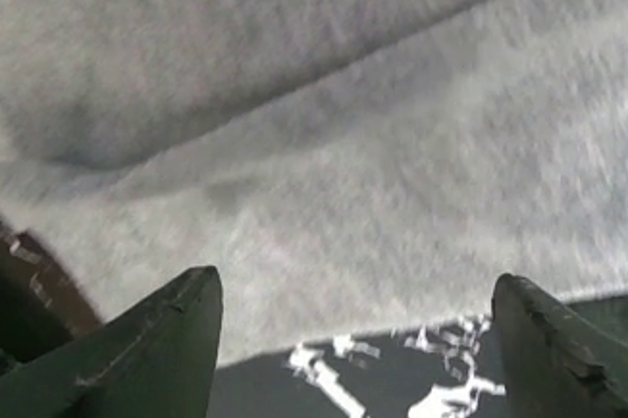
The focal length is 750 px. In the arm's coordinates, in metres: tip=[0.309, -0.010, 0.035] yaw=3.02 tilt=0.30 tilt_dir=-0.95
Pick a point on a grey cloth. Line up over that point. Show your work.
Grey cloth: at (370, 20)
Going straight down, the gripper lands at: (382, 209)
Gap right in the picture ≈ -0.003 m
Gap up in the picture ≈ 0.046 m
Picture right, in the arm's axes = (cos(yaw), sin(yaw)) = (cos(3.02), sin(3.02)) = (-0.993, 0.121)
Picture up, in the arm's axes = (-sin(yaw), cos(yaw)) = (-0.121, -0.993)
Move = gap right * picture right + gap up * picture up = -0.003 * (-0.993, 0.121) + 0.046 * (-0.121, -0.993) = (-0.003, -0.046) m
New position = tip + move = (0.309, -0.010) + (-0.003, -0.046) = (0.306, -0.056) m
Length of the move = sqrt((-0.003)^2 + (-0.046)^2) = 0.046 m
Lined up to begin with (within 0.02 m)? 0.046 >= 0.02, so no
